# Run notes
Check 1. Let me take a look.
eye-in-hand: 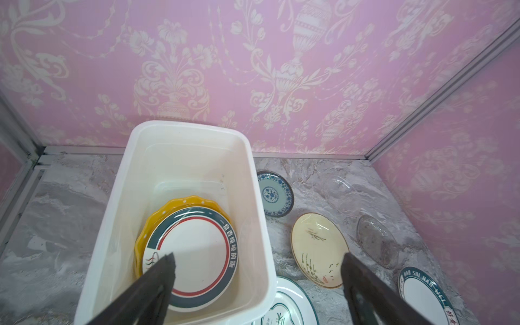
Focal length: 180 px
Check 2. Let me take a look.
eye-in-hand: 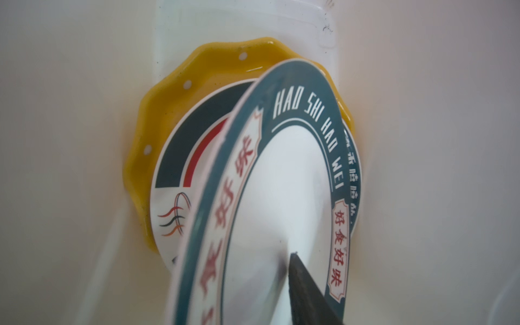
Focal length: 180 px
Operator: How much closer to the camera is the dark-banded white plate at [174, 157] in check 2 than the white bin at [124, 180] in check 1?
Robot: 15.9 centimetres.
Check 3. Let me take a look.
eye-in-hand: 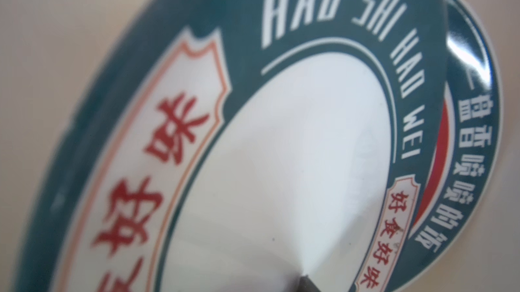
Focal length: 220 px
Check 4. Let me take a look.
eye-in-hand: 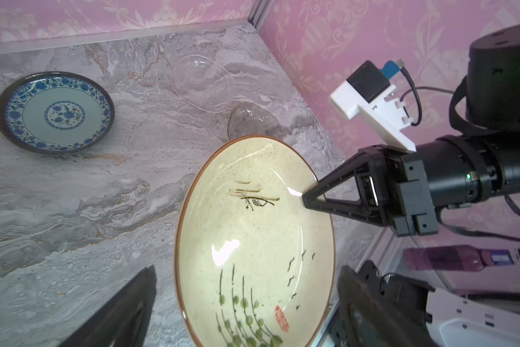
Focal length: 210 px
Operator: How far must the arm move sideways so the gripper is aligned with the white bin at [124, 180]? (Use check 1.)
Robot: Left: 20.9 centimetres.
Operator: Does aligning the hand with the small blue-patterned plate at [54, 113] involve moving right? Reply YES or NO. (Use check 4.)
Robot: NO.
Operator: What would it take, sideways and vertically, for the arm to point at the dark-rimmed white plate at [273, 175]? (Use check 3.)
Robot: Right: 1.5 centimetres; up: 5.1 centimetres.
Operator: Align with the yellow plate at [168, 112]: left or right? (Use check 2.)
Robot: Left.
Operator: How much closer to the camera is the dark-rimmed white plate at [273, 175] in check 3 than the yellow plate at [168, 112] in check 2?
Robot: 5.6 centimetres.
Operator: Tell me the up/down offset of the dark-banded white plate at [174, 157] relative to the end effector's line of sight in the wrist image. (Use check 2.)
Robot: Up: 3.2 centimetres.
